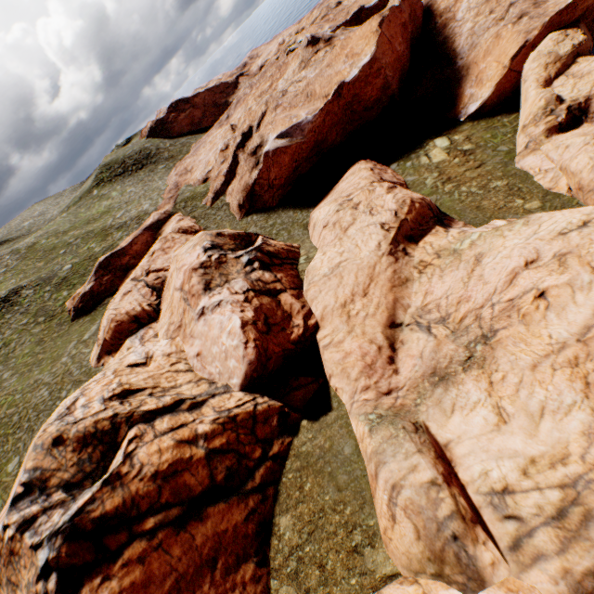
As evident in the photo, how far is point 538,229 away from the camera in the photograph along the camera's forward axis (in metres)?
14.1

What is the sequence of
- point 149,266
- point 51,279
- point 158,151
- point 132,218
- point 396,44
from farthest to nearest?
point 158,151
point 132,218
point 51,279
point 396,44
point 149,266

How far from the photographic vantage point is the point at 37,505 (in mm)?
13242

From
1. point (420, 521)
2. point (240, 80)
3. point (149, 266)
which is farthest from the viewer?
point (240, 80)

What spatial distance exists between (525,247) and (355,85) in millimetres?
29068

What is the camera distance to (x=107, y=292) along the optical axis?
1363 inches

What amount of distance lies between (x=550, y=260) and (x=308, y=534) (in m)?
16.0

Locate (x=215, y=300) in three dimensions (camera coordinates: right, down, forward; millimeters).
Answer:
(-5614, 225, 20531)

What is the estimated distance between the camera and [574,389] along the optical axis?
1122cm

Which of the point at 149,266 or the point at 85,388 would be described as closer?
the point at 85,388

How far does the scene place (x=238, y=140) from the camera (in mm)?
41156

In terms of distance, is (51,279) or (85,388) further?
(51,279)

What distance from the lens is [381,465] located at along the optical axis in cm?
1305

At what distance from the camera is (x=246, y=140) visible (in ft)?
136

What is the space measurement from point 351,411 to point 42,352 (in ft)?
106

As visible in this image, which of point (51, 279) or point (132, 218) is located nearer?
point (51, 279)

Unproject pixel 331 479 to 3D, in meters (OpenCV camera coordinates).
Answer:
(1.71, 8.94, 14.56)

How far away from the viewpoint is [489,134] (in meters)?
28.8

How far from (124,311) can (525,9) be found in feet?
159

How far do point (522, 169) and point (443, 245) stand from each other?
12678 mm

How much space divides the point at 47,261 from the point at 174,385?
133 feet

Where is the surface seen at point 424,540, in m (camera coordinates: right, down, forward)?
(4.71, 8.99, 10.96)

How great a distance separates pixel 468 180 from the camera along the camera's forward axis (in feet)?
84.5
